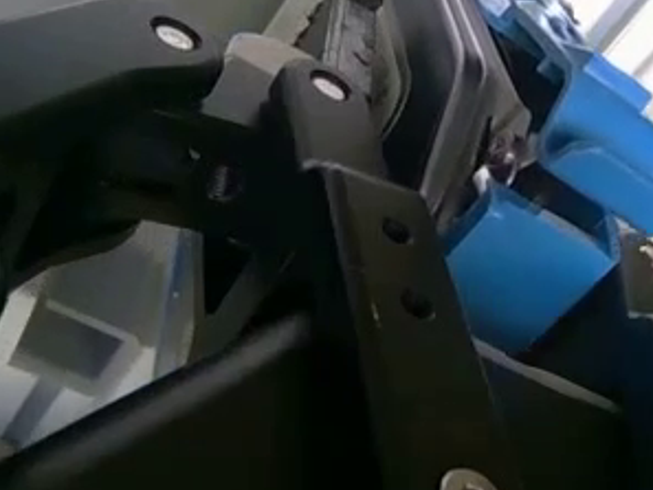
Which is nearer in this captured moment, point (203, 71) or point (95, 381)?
point (203, 71)

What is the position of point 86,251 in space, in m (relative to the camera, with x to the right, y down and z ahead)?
(-0.029, 0.001, 0.109)

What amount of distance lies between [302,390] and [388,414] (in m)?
0.01

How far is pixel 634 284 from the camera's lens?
11.2 centimetres

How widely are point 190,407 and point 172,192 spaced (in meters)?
0.04

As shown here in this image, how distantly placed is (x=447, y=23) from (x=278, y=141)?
0.04 m

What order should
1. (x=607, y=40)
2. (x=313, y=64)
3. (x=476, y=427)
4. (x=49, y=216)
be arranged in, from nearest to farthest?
(x=476, y=427), (x=49, y=216), (x=313, y=64), (x=607, y=40)

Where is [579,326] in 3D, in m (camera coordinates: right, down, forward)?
(0.034, 0.011, 0.114)

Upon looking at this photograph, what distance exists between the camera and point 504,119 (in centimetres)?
12.6

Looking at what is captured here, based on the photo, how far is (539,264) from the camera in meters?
0.11

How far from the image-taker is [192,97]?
0.11 metres

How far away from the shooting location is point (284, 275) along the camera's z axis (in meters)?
0.10

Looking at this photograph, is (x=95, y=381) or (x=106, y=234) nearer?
(x=106, y=234)

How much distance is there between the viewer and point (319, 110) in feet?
0.38

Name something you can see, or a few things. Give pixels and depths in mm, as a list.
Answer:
- disk (429,53): 142 mm

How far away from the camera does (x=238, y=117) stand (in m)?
0.12

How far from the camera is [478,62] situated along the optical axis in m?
0.13
